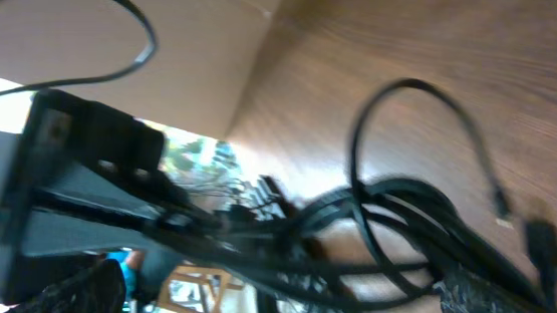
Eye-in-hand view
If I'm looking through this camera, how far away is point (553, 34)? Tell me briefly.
In this image, the depth of point (553, 34) is roughly 0.306m.
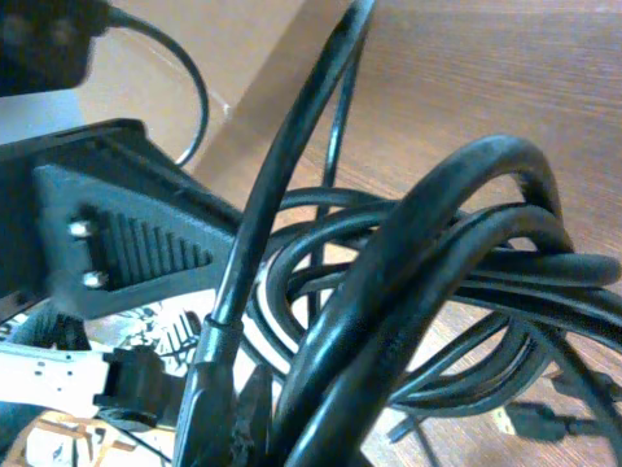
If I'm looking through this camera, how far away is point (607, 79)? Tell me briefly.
In this image, the depth of point (607, 79) is roughly 0.388m.
